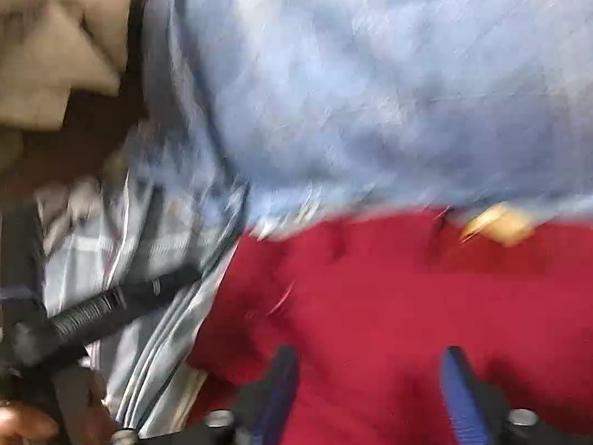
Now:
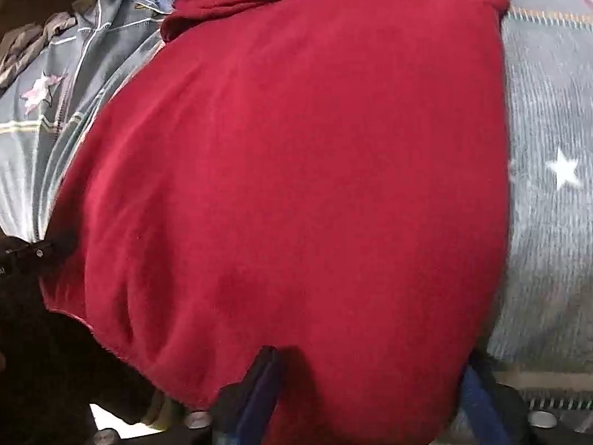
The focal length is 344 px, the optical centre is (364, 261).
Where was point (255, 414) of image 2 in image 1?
on the gripper
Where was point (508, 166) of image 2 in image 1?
out of view
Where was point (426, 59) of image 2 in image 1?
out of view
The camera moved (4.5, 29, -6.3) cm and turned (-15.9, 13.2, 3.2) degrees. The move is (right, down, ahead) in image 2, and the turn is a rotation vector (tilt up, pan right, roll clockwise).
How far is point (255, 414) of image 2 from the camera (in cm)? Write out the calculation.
In image 1: it moves with the camera, so can't triangulate
Depth by eye: about 8.4 cm
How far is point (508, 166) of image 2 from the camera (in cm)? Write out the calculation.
In image 1: out of view, so can't triangulate
Depth by eye: about 11.9 cm
